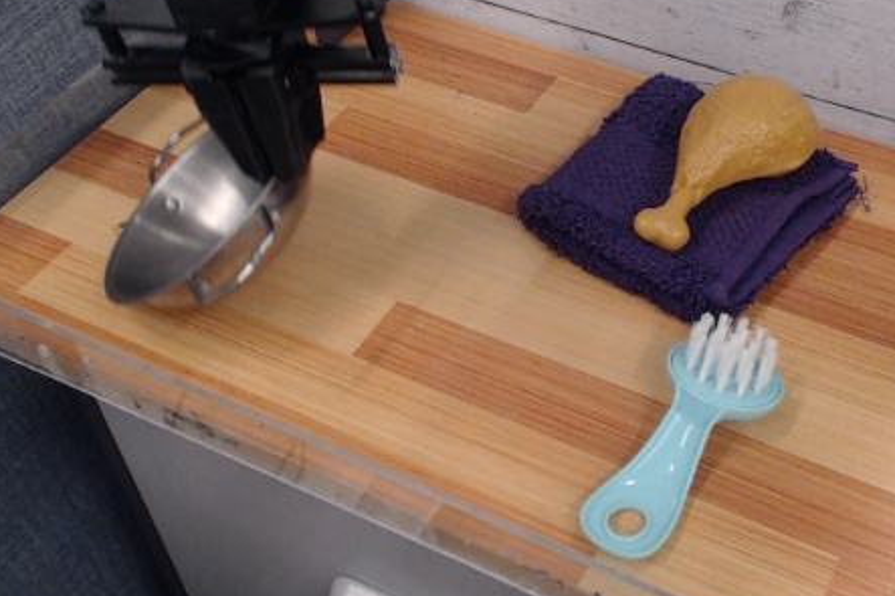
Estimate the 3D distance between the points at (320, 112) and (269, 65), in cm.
4.1
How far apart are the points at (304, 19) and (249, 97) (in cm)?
5.3
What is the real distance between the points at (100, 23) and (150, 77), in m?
0.024
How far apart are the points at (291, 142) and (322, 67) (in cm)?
3.0
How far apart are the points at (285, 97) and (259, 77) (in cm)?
1.0
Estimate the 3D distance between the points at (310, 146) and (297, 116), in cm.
1.6
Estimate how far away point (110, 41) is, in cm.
40.5
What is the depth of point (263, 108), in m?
0.400
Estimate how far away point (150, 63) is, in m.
0.407
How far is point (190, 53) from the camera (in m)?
0.399
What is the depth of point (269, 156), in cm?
43.4
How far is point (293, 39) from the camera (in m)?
0.393
